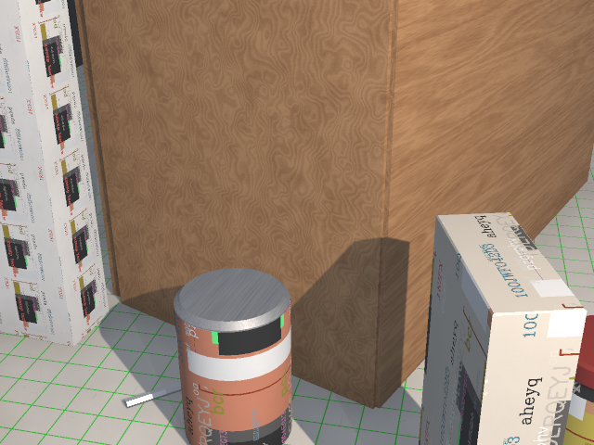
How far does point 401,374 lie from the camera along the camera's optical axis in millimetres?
567

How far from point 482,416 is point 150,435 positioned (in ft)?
0.876

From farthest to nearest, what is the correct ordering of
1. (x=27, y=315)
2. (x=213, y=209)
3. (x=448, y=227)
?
(x=27, y=315)
(x=213, y=209)
(x=448, y=227)

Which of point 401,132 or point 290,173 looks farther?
point 290,173

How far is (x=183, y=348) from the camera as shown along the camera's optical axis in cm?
47.3

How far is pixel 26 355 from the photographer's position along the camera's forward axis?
61.1 cm

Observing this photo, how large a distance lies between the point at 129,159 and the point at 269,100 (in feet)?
0.518

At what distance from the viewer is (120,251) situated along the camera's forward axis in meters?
0.654

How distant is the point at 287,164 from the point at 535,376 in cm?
23.5

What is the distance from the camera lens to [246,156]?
0.529m

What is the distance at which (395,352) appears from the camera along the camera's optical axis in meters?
0.547

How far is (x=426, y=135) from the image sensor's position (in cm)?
50.0

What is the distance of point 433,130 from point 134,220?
0.263 metres

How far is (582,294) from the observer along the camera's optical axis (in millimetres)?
688

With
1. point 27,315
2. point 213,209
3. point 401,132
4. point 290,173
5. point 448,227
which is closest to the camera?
point 448,227

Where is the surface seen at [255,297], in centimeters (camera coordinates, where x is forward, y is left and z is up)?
(47.7, 2.6, -4.7)

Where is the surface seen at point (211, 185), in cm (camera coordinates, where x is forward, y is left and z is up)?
(56.0, 6.3, 2.7)

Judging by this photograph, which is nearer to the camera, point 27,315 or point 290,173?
point 290,173

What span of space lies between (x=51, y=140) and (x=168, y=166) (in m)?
0.087

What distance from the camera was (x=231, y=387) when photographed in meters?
0.468

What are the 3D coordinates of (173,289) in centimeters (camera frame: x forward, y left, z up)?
(63.1, 10.3, -5.6)

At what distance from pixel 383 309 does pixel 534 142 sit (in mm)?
285
